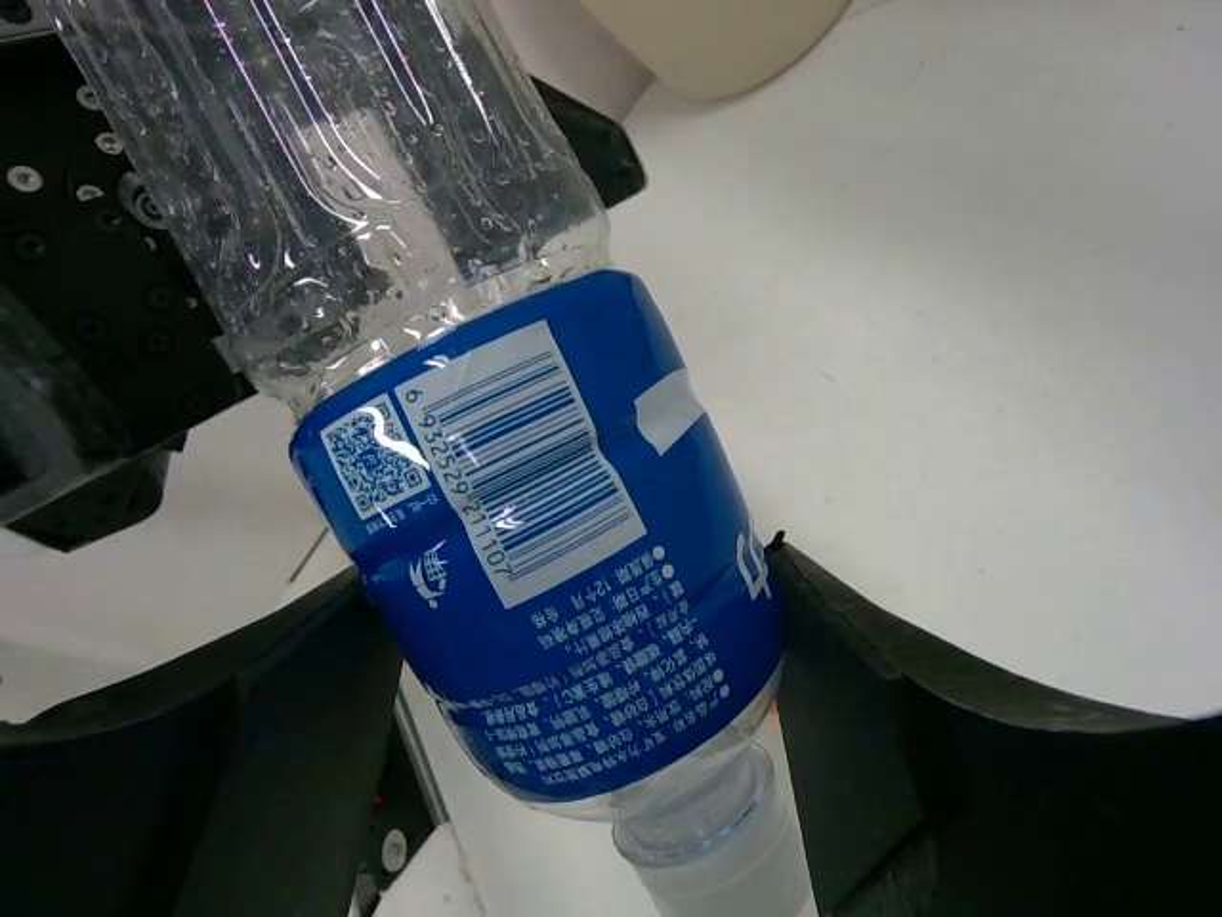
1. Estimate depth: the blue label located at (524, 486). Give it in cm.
10.3 centimetres.
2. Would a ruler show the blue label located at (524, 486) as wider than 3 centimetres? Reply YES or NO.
YES.
